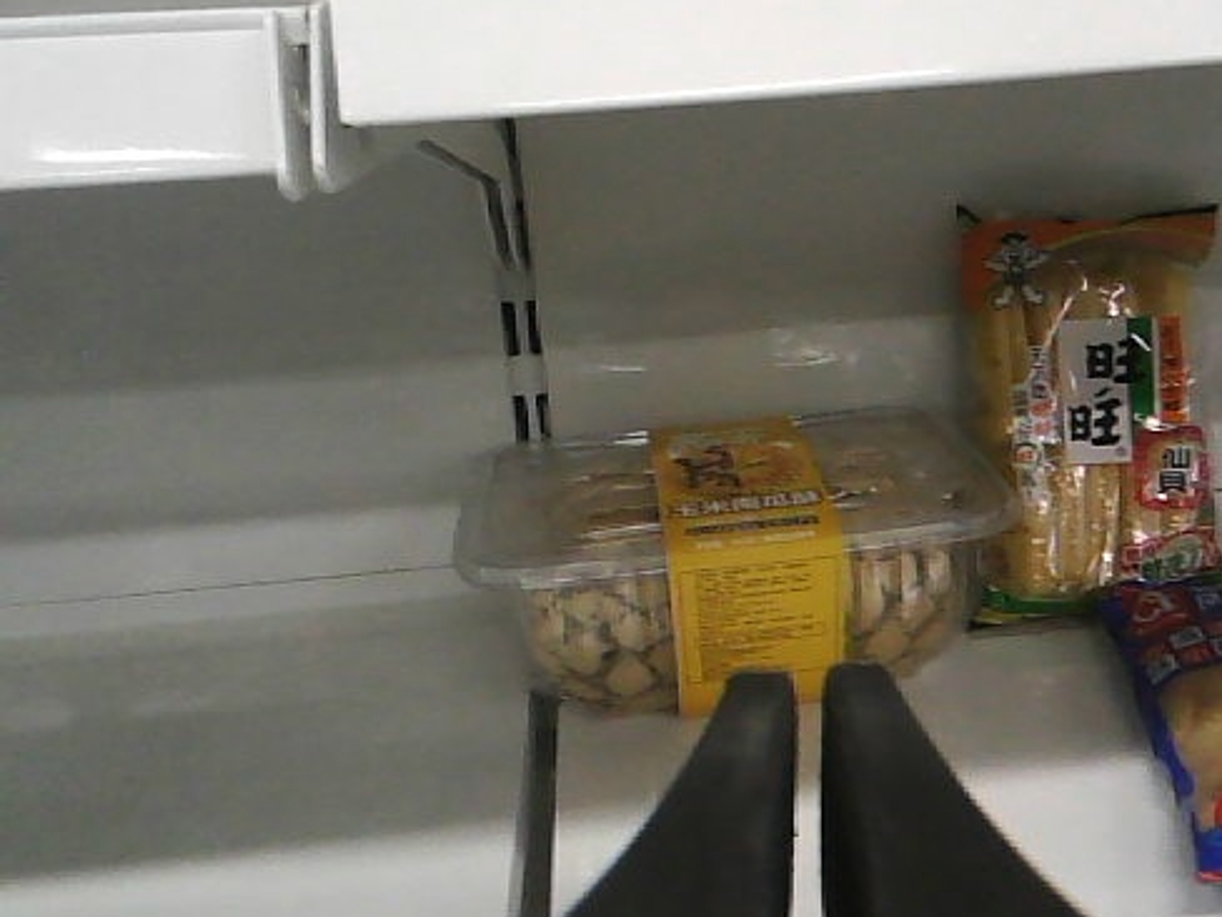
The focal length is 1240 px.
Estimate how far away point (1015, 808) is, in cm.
47.4
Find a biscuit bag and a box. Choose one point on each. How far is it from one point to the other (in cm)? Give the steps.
Biscuit bag: at (1078, 304), depth: about 59.7 cm
Box: at (559, 529), depth: about 52.5 cm
Difference across the image: about 25.8 cm
Depth difference = 59.7 - 52.5 = 7.2 cm
Distance = sqrt(difference across the image^2 + depth difference^2) = sqrt(25.8^2 + 7.2^2) = 26.8 cm
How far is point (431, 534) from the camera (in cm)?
65.2
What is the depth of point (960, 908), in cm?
7.6
